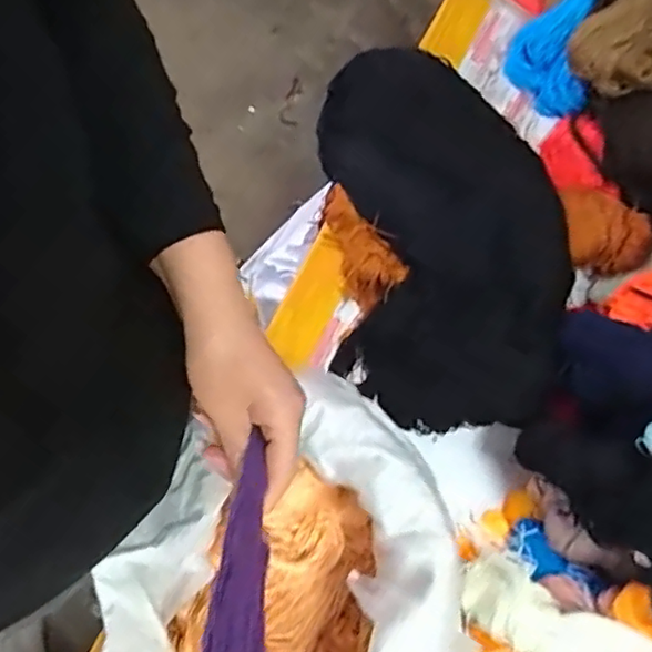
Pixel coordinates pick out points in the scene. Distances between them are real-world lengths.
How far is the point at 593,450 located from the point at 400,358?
0.251 metres

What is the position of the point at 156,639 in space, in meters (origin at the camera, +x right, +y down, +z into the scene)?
(-0.141, 0.262, 0.542)

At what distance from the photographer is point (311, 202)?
1433 millimetres

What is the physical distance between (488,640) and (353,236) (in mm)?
495

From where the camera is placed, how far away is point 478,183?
0.810 m

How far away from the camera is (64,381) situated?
15.15 inches

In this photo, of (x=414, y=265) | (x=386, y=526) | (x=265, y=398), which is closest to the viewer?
(x=265, y=398)

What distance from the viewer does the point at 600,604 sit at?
65.8cm

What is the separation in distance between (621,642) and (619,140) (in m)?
0.600

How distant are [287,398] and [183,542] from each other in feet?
0.742

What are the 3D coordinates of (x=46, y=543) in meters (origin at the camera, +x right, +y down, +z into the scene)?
(-0.191, 0.149, 0.442)

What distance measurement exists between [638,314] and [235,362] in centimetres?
56.9

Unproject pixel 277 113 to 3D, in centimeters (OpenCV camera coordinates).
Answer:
(-12.1, -50.5, 169.1)

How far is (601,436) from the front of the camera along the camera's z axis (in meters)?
0.692

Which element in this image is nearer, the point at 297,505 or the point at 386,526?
the point at 386,526

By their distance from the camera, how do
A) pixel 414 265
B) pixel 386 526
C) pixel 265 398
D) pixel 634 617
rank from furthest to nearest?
1. pixel 414 265
2. pixel 634 617
3. pixel 386 526
4. pixel 265 398

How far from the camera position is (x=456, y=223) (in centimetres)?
82.5

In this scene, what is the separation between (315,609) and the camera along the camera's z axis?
61.3 centimetres

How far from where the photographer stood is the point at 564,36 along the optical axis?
3.044 feet

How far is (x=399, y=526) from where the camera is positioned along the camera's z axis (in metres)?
0.484

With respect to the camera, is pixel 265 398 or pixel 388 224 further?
pixel 388 224

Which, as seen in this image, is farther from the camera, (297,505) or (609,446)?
(609,446)

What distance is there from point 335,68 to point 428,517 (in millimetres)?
1520
